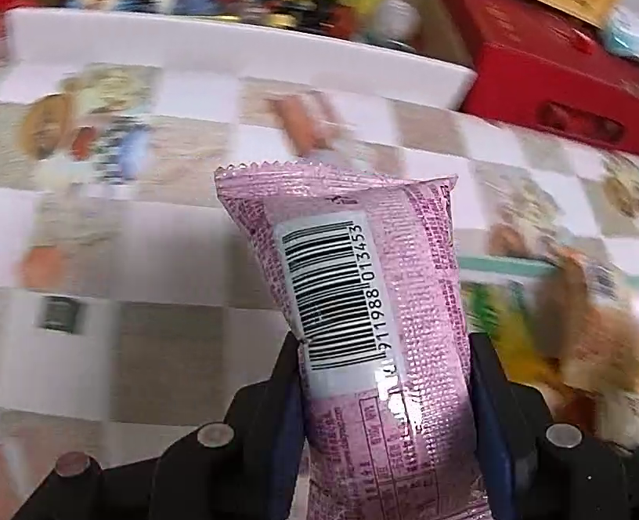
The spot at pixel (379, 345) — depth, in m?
Maybe 0.097 metres.
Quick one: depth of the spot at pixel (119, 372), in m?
The depth is 0.222 metres.
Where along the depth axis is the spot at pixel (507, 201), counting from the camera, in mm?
It's roughly 351 millimetres from the lens.
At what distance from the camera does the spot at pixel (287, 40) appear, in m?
It's about 0.347 metres away.
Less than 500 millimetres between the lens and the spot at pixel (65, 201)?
yes
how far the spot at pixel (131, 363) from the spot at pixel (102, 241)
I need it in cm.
Straight line: 7.5 centimetres.
